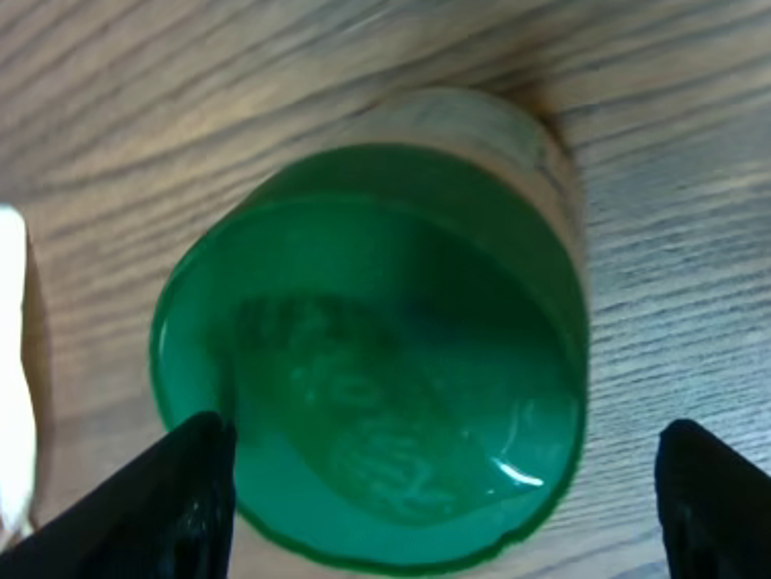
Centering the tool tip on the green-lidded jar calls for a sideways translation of 1.2 cm left.
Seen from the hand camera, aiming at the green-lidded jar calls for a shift up.
